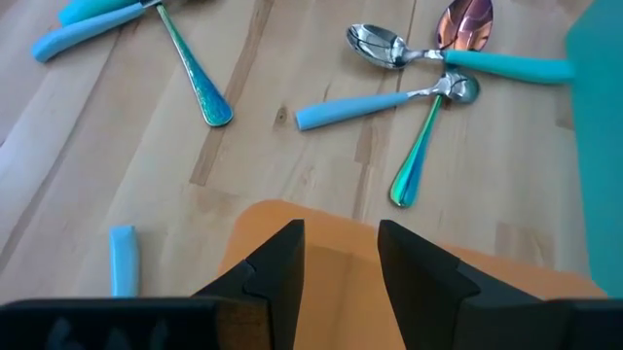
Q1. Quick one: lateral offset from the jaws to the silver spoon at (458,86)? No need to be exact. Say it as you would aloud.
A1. right by eleven centimetres

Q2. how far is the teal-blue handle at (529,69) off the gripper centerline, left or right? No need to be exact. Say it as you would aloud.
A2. right by seventeen centimetres

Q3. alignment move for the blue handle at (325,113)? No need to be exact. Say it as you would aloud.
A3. left by zero centimetres / up by two centimetres

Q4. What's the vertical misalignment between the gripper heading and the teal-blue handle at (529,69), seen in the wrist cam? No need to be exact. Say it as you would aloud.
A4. up by five centimetres

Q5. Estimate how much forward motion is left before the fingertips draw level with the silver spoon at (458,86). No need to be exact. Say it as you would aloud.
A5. seventeen centimetres

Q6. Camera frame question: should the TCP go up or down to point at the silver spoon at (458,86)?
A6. up

